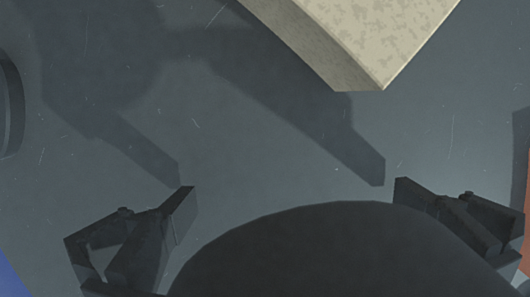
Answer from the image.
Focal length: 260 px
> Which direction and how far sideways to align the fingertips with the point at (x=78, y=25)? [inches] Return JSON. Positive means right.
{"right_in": -5.8}
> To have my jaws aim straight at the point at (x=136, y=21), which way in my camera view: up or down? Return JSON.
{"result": "up"}
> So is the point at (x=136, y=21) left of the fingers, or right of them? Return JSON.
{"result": "left"}
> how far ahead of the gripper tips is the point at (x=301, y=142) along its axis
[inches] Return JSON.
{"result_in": 0.4}
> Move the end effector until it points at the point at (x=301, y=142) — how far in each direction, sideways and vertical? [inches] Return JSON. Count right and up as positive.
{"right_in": 0.1, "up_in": 1.1}
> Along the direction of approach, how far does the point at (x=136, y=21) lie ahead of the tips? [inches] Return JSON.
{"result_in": 0.5}
